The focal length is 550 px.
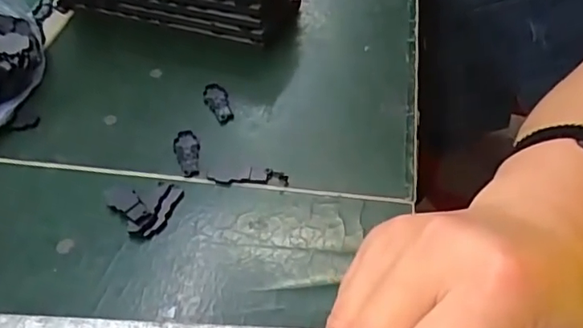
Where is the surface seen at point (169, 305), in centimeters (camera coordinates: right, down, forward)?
(-6.3, 7.4, 28.6)

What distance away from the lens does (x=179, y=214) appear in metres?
0.325

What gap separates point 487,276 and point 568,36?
76.3 cm

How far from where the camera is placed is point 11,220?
33.1 cm

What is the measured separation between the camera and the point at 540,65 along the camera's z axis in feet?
2.745

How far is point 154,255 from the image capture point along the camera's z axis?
0.306 m

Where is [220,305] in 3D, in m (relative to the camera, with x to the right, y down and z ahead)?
(-0.037, 0.073, 0.284)

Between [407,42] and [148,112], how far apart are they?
0.207 meters

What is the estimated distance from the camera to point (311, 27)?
45.7cm

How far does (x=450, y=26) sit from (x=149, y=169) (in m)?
0.565

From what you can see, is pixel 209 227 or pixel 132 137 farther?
pixel 132 137

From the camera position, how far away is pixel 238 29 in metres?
0.429

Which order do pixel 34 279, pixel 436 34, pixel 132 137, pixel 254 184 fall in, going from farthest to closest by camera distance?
pixel 436 34
pixel 132 137
pixel 254 184
pixel 34 279

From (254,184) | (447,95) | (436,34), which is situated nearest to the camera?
(254,184)

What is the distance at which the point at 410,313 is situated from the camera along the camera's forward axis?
171 mm

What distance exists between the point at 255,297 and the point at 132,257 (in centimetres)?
7.5

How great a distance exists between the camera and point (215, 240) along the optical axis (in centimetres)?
31.1

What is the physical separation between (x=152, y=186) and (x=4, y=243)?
8.9 centimetres

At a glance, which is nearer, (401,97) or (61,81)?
(401,97)

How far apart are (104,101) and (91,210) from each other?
0.103 m

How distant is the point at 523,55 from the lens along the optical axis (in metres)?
0.821

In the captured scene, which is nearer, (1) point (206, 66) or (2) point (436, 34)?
(1) point (206, 66)

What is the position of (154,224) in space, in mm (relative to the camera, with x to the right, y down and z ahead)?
(-79, 35, 318)
